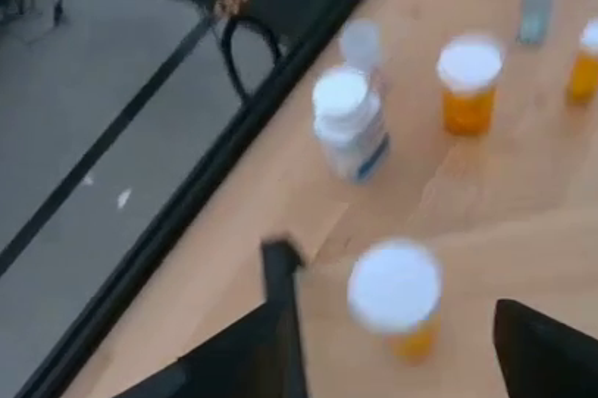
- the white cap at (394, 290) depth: 0.13 meters
